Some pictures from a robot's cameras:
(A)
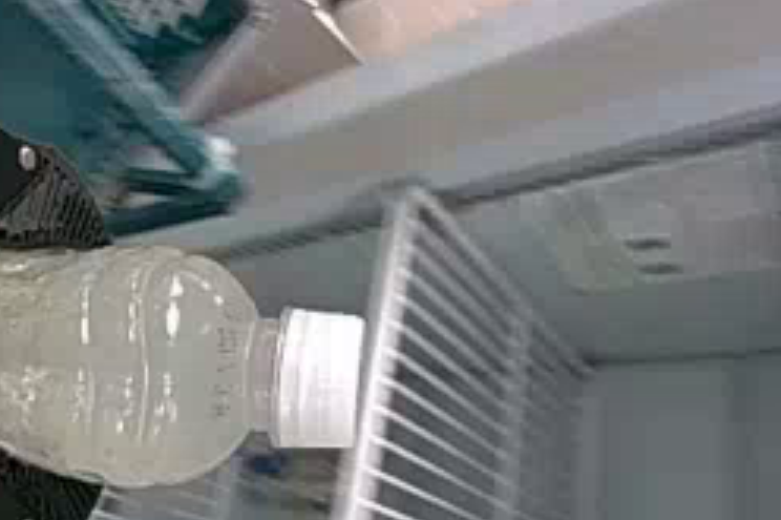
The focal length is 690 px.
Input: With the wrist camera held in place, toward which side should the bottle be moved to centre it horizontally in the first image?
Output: right
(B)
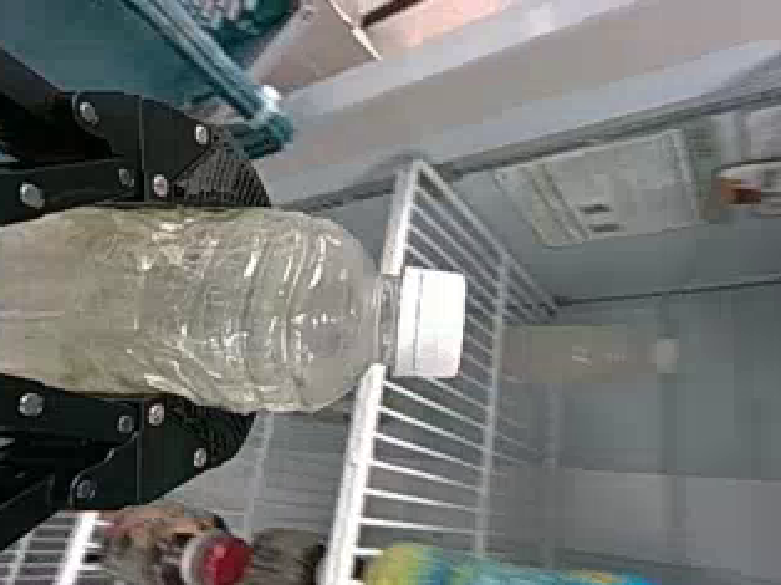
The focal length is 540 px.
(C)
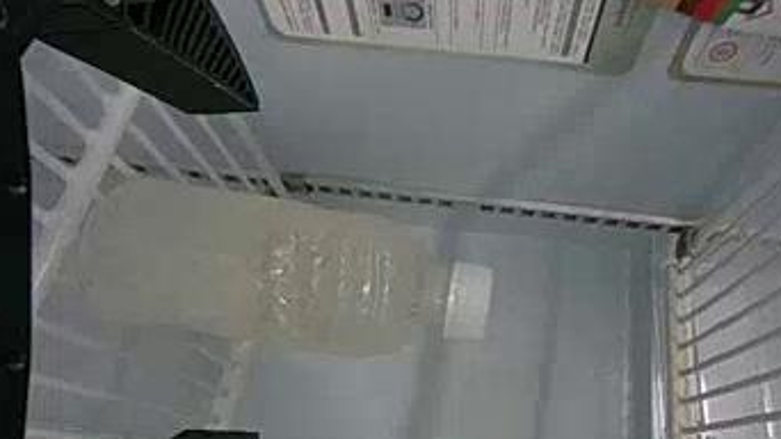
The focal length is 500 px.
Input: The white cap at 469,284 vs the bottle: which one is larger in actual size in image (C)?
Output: bottle
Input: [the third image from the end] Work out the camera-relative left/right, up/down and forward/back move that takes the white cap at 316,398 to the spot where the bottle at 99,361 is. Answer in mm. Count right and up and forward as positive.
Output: (-42, 8, -13)
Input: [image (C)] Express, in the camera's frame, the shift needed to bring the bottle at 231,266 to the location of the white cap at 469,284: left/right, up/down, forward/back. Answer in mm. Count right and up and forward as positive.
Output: (85, -7, 9)
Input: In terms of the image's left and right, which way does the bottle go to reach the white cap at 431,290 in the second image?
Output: right
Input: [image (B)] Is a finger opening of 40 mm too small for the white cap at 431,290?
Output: no
